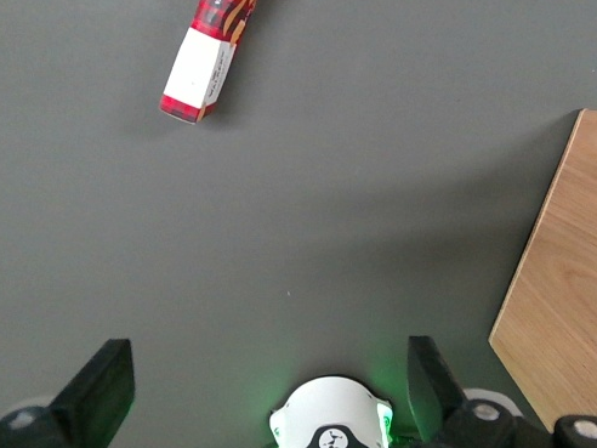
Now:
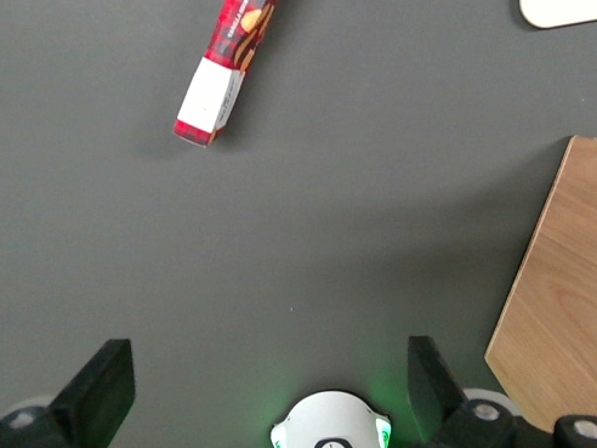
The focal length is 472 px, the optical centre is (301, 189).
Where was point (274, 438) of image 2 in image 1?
[273, 425]
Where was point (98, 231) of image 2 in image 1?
[86, 214]
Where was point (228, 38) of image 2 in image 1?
[216, 5]
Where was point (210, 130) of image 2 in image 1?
[199, 106]
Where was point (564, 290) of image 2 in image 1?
[573, 271]
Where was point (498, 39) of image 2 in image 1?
[504, 6]
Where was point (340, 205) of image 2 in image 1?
[338, 185]
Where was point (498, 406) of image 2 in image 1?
on the gripper
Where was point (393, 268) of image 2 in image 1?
[394, 250]
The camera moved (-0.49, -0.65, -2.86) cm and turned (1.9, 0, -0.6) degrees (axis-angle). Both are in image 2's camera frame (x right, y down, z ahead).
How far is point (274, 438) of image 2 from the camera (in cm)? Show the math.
In image 1: (273, 425)
Lens distortion: small
Corrected for the turn = (273, 425) rotated by (-1.9, 0, 0.6) degrees = (270, 445)
Disparity in y = 445 - 438 = 7 px, too small to triangulate
Depth ≈ 72.8 cm
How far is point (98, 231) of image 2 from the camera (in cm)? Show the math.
In image 1: (86, 214)
Lens distortion: small
Corrected for the turn = (86, 214) rotated by (-1.9, 0, 0.6) degrees = (85, 227)
Disparity in x = 85 - 98 = -13 px
Pixels from centre = 85 - 301 = -216 px
Depth = (focal length · move right - pixels from centre · move ahead) / disparity = (472 · (-0.49) - (-216) · (-2.86)) / (-13) = (-231.28 - 617.76) / (-13) = -849.04 / (-13) = 65.3 cm
